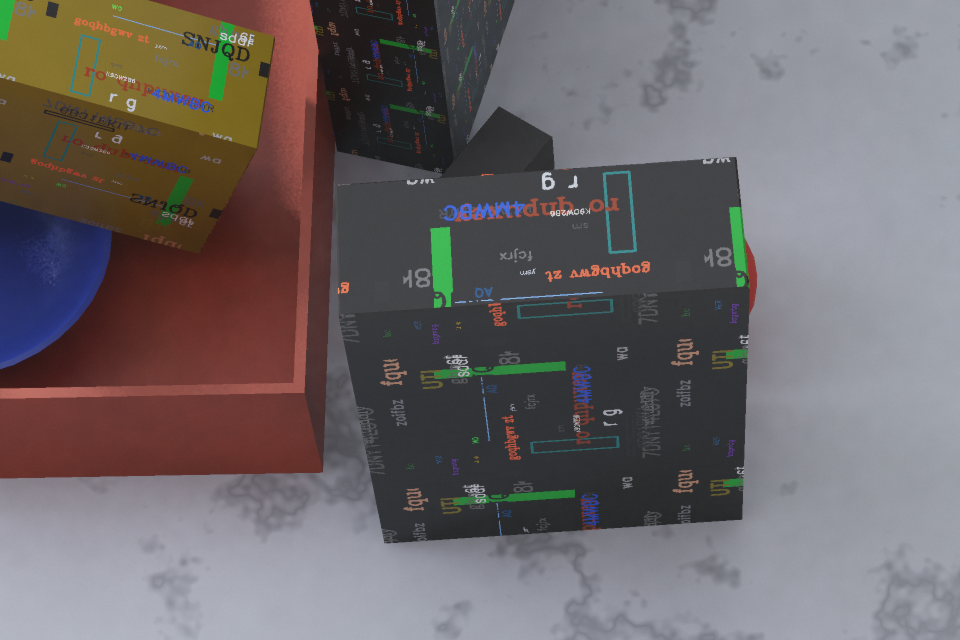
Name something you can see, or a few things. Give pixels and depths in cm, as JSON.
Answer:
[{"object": "box", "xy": [548, 347], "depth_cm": 120.3}]

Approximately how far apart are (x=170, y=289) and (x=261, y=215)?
0.055 m

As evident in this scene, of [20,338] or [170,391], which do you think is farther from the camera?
[20,338]

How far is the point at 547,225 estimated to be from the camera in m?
1.188

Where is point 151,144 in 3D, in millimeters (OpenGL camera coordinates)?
(-140, 75, -1336)

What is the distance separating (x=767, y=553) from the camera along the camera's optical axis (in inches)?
52.68

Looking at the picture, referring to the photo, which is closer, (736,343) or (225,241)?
(736,343)

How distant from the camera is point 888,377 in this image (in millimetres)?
1375

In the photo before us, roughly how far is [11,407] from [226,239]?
0.154m

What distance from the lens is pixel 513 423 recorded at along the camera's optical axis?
1257 millimetres

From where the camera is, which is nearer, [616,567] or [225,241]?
[616,567]

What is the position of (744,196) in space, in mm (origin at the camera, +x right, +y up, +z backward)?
(120, 56, -1425)

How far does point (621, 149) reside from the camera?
144.1cm

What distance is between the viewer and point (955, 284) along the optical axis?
4.580 feet

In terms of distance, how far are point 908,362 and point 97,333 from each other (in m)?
0.361

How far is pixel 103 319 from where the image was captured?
55.49 inches

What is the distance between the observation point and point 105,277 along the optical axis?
55.91 inches

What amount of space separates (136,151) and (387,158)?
144 mm
